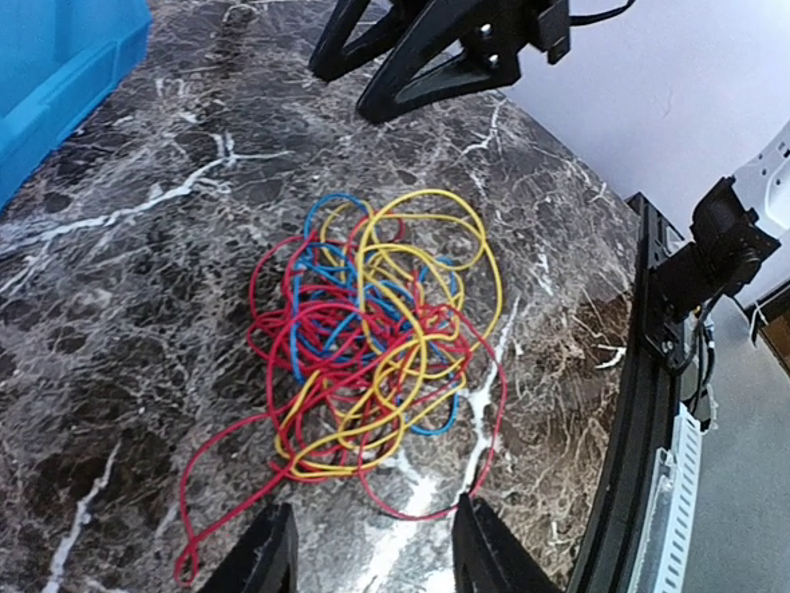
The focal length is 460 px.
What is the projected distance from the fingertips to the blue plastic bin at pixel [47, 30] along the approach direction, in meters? 0.23
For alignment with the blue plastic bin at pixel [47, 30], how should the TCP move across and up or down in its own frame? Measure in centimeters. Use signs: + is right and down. [-23, -15]
